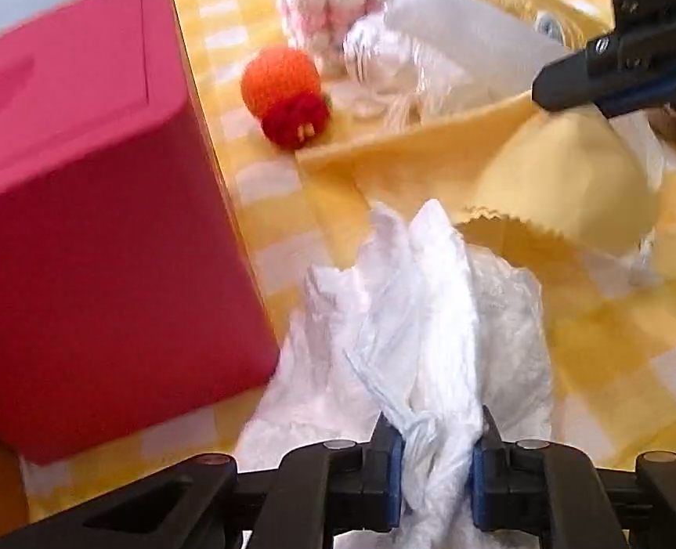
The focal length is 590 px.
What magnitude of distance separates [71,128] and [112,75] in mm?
22

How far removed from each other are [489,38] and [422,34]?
1.24 inches

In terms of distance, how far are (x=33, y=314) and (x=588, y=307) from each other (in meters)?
0.199

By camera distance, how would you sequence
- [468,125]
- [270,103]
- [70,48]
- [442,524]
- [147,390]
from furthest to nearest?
[270,103]
[468,125]
[147,390]
[70,48]
[442,524]

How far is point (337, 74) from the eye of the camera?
31.8 cm

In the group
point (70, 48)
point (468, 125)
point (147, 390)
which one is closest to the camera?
point (70, 48)

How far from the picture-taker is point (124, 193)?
5.15 inches

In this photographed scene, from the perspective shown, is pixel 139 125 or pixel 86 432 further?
pixel 86 432

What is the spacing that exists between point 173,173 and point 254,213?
138mm

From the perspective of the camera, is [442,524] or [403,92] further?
[403,92]

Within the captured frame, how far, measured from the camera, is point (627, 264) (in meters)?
0.230

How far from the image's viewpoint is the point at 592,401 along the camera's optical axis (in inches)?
7.68

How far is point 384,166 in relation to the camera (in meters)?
0.268

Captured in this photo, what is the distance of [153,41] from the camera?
0.148 meters

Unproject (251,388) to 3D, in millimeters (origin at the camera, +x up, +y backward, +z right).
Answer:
(-41, -210, -32)

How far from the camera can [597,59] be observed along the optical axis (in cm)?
17.3

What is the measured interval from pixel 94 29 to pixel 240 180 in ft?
0.428

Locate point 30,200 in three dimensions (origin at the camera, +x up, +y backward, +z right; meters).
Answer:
(0.017, -0.122, -0.072)

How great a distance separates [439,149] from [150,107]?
15.7 centimetres

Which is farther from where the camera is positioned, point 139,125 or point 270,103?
point 270,103

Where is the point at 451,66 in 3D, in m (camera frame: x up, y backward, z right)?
(0.095, -0.253, 0.049)

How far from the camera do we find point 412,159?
261mm

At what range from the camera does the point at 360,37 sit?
277mm
